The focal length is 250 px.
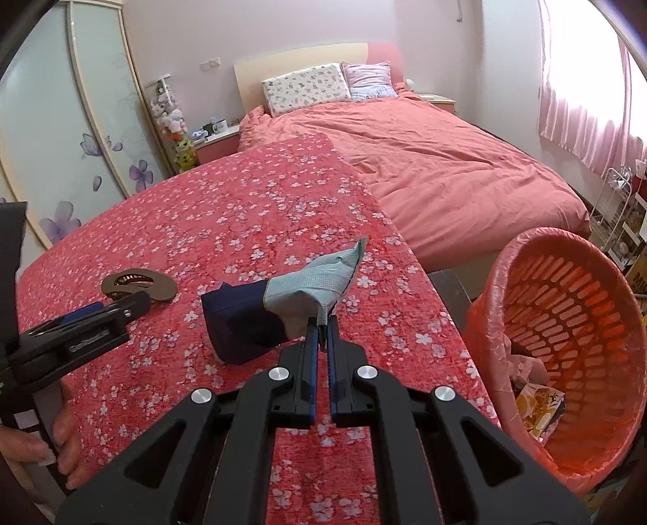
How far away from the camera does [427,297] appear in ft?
0.548

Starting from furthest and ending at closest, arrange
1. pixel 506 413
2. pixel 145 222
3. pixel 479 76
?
pixel 479 76
pixel 145 222
pixel 506 413

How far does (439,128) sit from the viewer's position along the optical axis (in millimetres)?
1108

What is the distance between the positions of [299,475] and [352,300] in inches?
4.80

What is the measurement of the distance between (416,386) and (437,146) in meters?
1.080

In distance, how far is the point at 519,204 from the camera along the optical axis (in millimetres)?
592

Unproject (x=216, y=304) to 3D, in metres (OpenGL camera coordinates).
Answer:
(-0.059, -0.023, -0.128)

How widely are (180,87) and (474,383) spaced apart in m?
2.479

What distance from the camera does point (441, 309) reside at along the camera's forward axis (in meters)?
0.158

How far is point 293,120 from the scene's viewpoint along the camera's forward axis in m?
1.449

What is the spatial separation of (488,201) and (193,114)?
2270 mm

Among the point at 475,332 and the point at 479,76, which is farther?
the point at 479,76

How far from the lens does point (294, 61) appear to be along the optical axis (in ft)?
5.059

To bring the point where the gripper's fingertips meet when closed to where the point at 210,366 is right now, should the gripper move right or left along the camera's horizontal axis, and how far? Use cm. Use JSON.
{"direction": "left", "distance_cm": 8.0}

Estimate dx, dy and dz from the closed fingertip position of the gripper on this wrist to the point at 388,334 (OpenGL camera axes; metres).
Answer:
(0.040, -0.010, -0.023)

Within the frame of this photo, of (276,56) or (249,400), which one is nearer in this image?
(249,400)

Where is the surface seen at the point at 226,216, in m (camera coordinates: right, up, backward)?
(-0.115, 0.055, -0.276)

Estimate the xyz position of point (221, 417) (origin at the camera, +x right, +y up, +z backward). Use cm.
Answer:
(-3.0, -4.5, -5.9)

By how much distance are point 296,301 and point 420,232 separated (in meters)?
0.529

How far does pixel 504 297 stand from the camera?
6.20 inches

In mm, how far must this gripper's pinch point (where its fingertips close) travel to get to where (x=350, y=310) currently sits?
44

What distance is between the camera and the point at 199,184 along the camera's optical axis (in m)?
0.358

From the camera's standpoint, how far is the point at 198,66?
4.615ft

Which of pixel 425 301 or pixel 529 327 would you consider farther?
pixel 529 327

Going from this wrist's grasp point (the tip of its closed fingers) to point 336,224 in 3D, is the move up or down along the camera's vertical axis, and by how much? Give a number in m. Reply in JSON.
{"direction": "up", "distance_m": 0.073}

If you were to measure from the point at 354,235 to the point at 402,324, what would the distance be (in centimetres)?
9.5

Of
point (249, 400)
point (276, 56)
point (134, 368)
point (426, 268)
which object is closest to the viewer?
point (249, 400)
